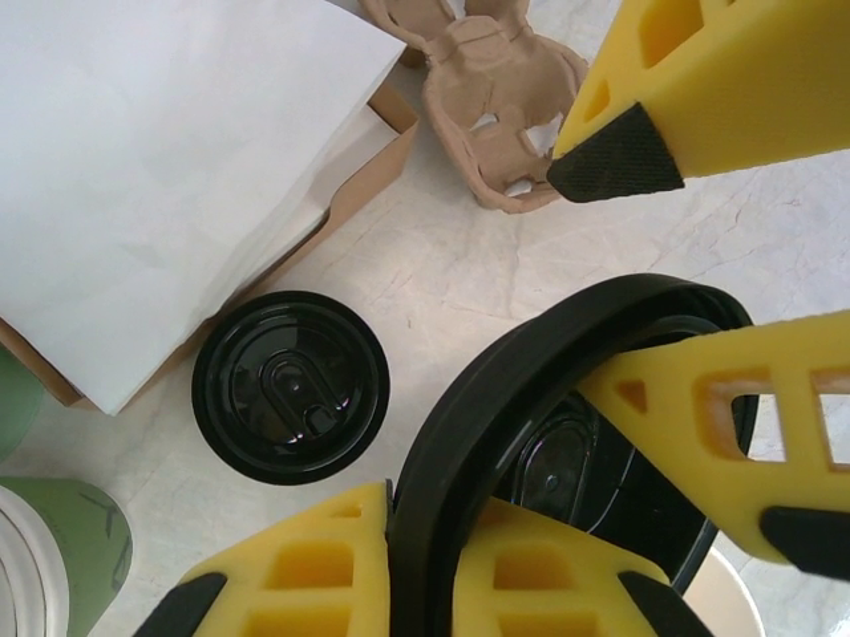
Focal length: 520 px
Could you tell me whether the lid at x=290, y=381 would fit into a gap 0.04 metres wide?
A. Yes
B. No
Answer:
B.
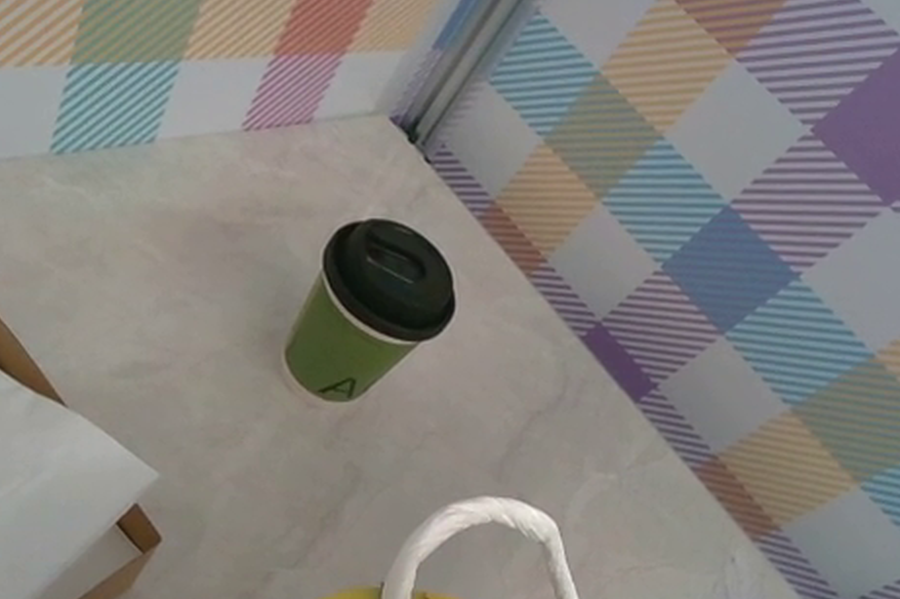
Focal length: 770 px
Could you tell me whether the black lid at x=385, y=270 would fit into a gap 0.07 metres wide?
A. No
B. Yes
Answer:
A.
